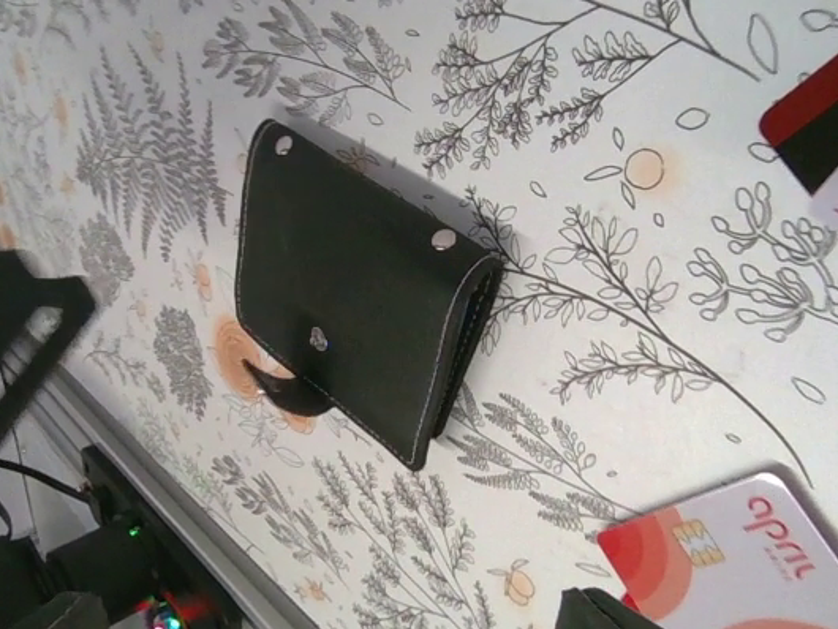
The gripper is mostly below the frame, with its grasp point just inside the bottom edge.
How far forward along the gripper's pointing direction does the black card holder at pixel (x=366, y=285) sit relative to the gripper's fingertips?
~132 millimeters

